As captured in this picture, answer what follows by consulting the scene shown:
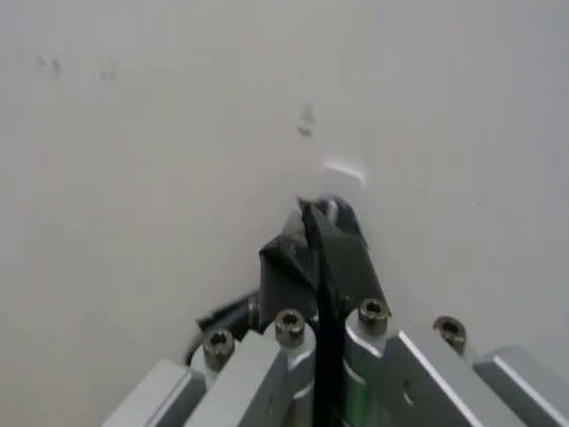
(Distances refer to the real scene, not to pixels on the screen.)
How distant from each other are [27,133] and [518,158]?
657 mm

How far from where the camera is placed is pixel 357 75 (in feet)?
1.288

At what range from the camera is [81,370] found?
21.35 inches

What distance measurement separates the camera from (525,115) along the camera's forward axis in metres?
0.354

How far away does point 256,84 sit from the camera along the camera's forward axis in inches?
16.71

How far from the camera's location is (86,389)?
54.4 cm

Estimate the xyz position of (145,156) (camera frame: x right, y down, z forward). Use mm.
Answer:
(-191, -59, 474)

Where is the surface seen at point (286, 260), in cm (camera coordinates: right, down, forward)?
(0.1, 1.1, 11.0)

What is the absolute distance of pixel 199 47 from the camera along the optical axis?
0.438 m

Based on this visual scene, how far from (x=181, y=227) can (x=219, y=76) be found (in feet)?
0.516

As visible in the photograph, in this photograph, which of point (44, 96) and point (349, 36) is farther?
point (44, 96)

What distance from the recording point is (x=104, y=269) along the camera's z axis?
51.1cm

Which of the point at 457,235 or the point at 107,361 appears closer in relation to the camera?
the point at 457,235

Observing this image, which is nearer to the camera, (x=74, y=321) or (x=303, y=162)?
(x=303, y=162)

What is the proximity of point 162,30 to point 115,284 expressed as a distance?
279mm

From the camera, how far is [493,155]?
365mm

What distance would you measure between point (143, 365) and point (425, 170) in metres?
0.433

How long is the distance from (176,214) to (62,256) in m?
0.216

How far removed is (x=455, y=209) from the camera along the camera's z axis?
379mm

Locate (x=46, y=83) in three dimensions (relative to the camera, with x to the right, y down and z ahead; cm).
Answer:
(-35.3, -14.5, 50.5)

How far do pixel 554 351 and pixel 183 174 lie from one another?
446 mm
